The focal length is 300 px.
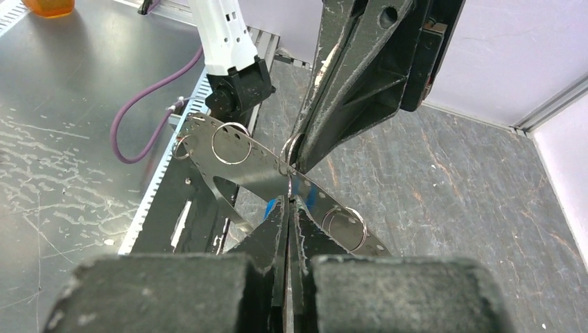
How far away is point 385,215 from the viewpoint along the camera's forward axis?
1.760 feet

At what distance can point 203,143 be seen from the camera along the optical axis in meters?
0.173

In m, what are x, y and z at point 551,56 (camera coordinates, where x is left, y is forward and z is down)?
(-0.584, 0.671, -0.250)

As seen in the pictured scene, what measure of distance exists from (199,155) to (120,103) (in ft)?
1.398

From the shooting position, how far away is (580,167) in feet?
2.243

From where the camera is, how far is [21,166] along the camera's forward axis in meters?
0.418

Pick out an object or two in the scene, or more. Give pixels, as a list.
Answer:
- tiny blue-headed key (268, 207)
- flat grey metal band (243, 156)

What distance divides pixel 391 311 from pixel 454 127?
794 millimetres

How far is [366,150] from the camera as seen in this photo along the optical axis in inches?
23.90

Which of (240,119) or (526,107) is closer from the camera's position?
(240,119)

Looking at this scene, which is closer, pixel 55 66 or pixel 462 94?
pixel 55 66

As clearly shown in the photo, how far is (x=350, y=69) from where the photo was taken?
139 mm

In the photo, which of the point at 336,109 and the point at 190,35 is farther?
the point at 190,35

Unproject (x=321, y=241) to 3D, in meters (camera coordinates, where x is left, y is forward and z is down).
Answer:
(-0.009, 0.089, 0.022)

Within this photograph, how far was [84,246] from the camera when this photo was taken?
38.7 cm

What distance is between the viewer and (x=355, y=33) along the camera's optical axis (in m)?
0.138

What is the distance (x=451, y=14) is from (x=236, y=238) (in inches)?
15.22

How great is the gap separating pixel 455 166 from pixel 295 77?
0.400 m
